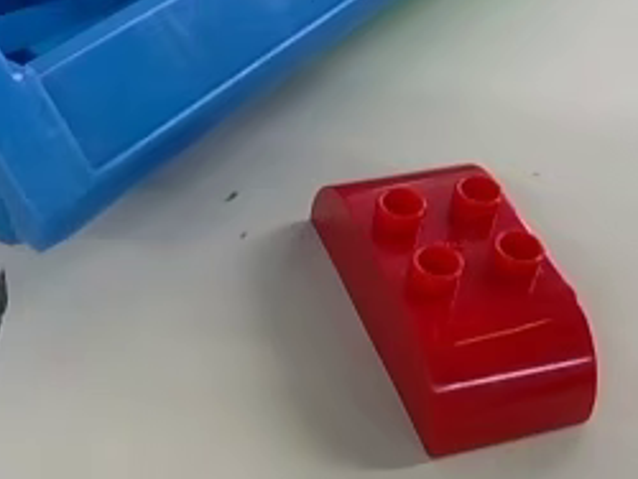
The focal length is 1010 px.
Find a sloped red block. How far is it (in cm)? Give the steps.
Pixel: (458, 301)
Endpoints: (374, 344), (550, 257)
Size in the image = √((550 − 374)² + (344 − 257)²) = 196 px
Physical size ≈ 3.5 cm
Distance = focal length × physical size / size in the image = 1010 × 3.5 / 196 = 18.0 cm
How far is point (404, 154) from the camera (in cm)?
22.9
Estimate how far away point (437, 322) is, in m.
0.172
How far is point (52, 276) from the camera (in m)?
0.198
